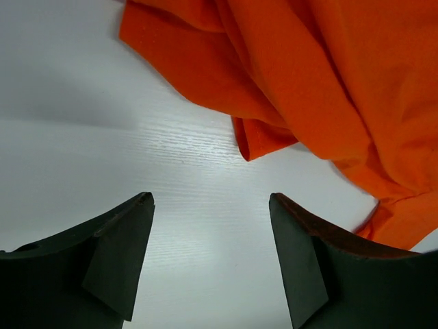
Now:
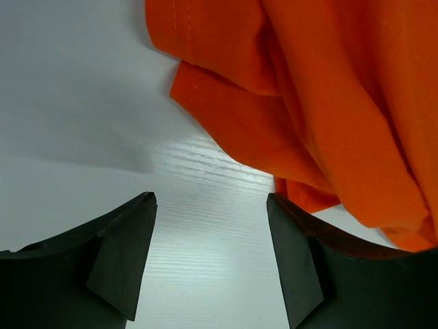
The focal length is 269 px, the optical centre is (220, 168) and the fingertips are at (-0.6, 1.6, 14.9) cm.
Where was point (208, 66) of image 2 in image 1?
[152, 3]
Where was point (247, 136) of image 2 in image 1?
[199, 76]
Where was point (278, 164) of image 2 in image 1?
[231, 102]
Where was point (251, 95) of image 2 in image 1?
[197, 33]
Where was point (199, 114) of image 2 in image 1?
[150, 54]
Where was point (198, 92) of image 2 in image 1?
[146, 33]
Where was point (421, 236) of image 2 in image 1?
[370, 167]
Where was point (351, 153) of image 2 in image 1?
[295, 82]
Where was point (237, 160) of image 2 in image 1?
[193, 102]
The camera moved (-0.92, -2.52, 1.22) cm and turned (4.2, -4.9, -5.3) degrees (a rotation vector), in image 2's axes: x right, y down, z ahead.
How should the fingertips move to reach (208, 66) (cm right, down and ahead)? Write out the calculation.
Match in image 1: (152, 3)
Lens distortion: small
With the camera's turn undone = (152, 3) rotated by (-4.2, 4.9, 5.3) degrees = (192, 27)
Disparity in y = 27 - 66 = -39 px
Pixels from centre = 27 - 168 = -141 px
Depth = (focal length * move down - pixels from centre * move ahead) / disparity = (269 * (-2.52) - (-141) * 1.22) / (-39) = (-677.88 - (-172.02)) / (-39) = -505.86 / (-39) = 13.0 cm
Right of the camera = (x - centre x) * depth / focal length = (208 - 220) * 13.0 / 269 = -0.6 cm
Down from the camera = (y - centre y) * depth / focal length = (66 - 168) * 13.0 / 269 = -4.9 cm
Offset = (right, down, depth) - fingertips = (-0.6, -4.9, 13.0) - (-0.6, 1.6, 14.9) = (0.0, -6.5, -1.9) cm
Is that point where the fingertips would close? no
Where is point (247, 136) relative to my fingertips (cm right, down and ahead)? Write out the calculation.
Match in image 1: (199, 76)
Lens distortion: small
With the camera's turn undone = (199, 76) rotated by (-4.2, 4.9, 5.3) degrees = (230, 97)
Disparity in y = 97 - 136 = -39 px
Pixels from centre = 97 - 168 = -71 px
Depth = (focal length * move down - pixels from centre * move ahead) / disparity = (269 * (-2.52) - (-71) * 1.22) / (-39) = (-677.88 - (-86.62)) / (-39) = -591.26 / (-39) = 15.2 cm
Right of the camera = (x - centre x) * depth / focal length = (247 - 220) * 15.2 / 269 = 1.5 cm
Down from the camera = (y - centre y) * depth / focal length = (136 - 168) * 15.2 / 269 = -1.8 cm
Offset = (right, down, depth) - fingertips = (1.5, -1.8, 15.2) - (-0.6, 1.6, 14.9) = (2.1, -3.4, 0.3) cm
Is that point where the fingertips would close? no
